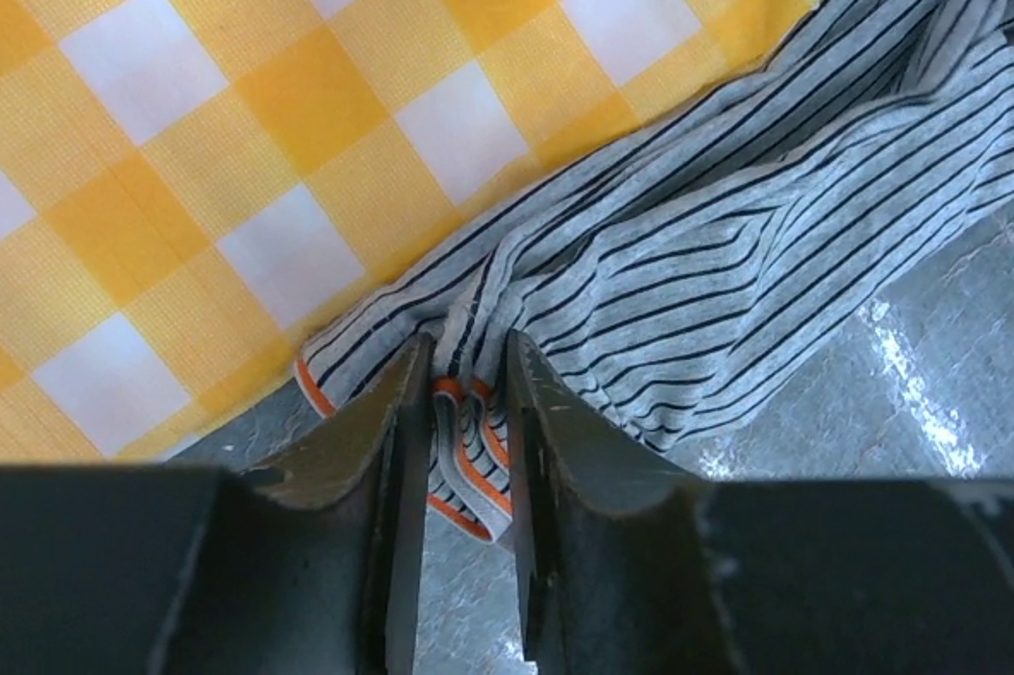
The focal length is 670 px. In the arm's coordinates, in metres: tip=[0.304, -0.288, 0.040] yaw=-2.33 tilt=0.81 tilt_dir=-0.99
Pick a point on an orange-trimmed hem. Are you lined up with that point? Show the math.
Orange-trimmed hem: pixel (437, 502)
Spot straight below the gripper: (468, 350)
Error right in the image ~ -0.005 m
Error up in the image ~ -0.039 m
Image right, in the arm's axes = (cos(yaw), sin(yaw)) = (cos(-2.33), sin(-2.33)) = (-0.688, -0.725)
Image up, in the arm's axes = (-sin(yaw), cos(yaw)) = (0.725, -0.688)
Move = error right * image right + error up * image up = -0.005 * (-0.688, -0.725) + (-0.039) * (0.725, -0.688) = (-0.025, 0.030) m
Target = tip + move = (0.304, -0.288) + (-0.025, 0.030) = (0.279, -0.258) m
Distance to move = sqrt((-0.025)**2 + 0.030**2) = 0.039 m
Lined up (within 0.02 m)? 0.039 >= 0.02, so no
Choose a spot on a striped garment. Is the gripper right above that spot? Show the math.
Striped garment: pixel (677, 268)
Spot straight below the gripper: (468, 350)
Error right in the image ~ 0.051 m
Error up in the image ~ 0.017 m
Image right, in the arm's axes = (cos(yaw), sin(yaw)) = (cos(-2.33), sin(-2.33)) = (-0.688, -0.725)
Image up, in the arm's axes = (-sin(yaw), cos(yaw)) = (0.725, -0.688)
Move = error right * image right + error up * image up = 0.051 * (-0.688, -0.725) + 0.017 * (0.725, -0.688) = (-0.023, -0.049) m
Target = tip + move = (0.304, -0.288) + (-0.023, -0.049) = (0.281, -0.337) m
Distance to move = sqrt((-0.023)**2 + (-0.049)**2) = 0.054 m
Lined up (within 0.02 m)? 0.054 >= 0.02, so no
